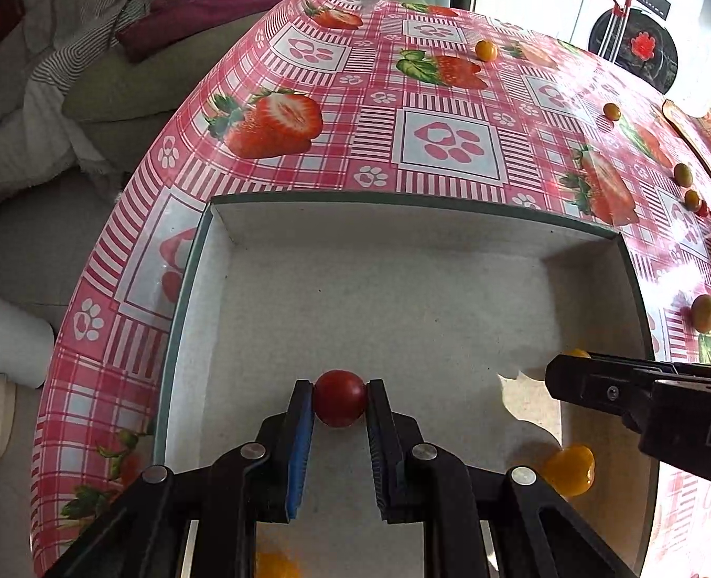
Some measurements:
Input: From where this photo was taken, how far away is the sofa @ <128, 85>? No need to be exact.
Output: 53 cm
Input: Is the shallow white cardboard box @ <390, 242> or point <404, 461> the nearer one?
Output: point <404, 461>
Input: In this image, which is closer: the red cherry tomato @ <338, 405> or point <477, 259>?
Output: the red cherry tomato @ <338, 405>
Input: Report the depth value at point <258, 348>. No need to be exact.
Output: 14 cm
